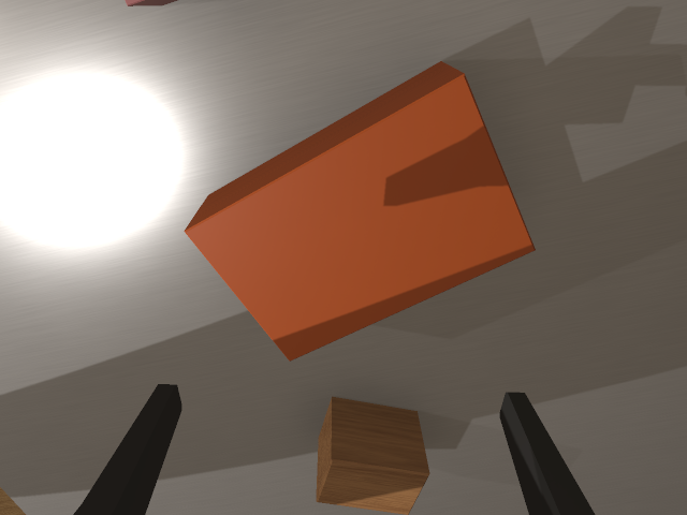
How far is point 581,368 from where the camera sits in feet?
1.092

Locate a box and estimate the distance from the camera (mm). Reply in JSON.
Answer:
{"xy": [365, 216], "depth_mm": 218}

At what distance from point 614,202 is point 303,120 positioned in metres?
0.187

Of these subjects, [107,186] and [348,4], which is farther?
[107,186]

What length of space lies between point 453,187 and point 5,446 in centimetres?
39.8

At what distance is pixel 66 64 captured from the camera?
230 millimetres

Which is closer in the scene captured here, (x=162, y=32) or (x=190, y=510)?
(x=162, y=32)

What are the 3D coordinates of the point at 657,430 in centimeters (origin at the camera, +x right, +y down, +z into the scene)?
(25.1, 13.8, 36.6)

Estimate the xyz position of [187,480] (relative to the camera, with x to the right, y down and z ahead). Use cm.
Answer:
(-13.2, 18.8, 38.7)

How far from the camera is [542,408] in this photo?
1.155 feet

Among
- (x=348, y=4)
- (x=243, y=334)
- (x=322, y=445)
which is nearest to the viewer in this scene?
(x=348, y=4)

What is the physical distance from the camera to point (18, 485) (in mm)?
387

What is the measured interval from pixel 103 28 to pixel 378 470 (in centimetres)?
29.6

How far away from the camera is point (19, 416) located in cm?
34.8

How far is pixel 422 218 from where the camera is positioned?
219 mm

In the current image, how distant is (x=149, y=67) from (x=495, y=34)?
0.173m

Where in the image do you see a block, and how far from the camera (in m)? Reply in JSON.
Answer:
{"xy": [370, 457], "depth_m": 0.303}

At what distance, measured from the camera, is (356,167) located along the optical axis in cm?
20.7

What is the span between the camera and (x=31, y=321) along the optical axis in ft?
1.003
